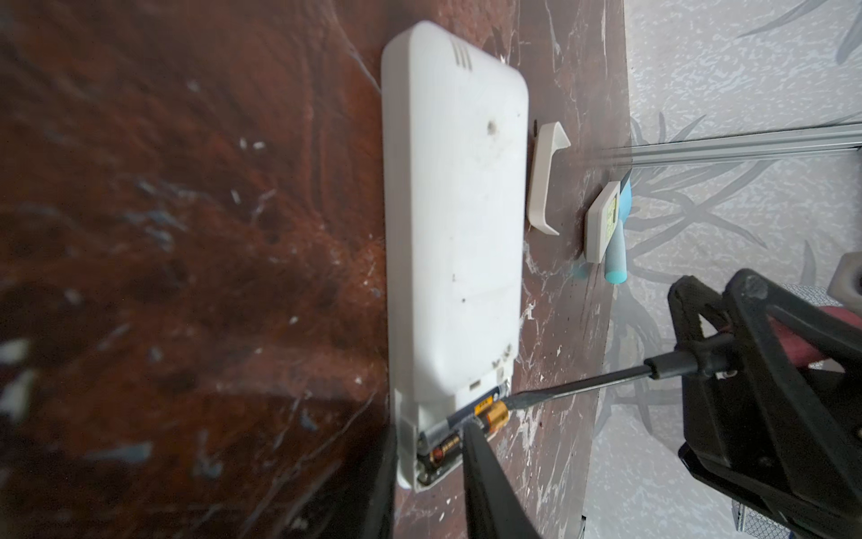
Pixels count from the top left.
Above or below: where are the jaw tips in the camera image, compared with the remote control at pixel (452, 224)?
The jaw tips appear below the remote control at pixel (452, 224) in the camera image.

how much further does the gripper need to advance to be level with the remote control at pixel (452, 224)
Around 0.02 m forward.

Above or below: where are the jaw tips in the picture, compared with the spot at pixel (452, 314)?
In the picture, the jaw tips are below the spot at pixel (452, 314).

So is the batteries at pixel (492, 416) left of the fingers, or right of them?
That's right.

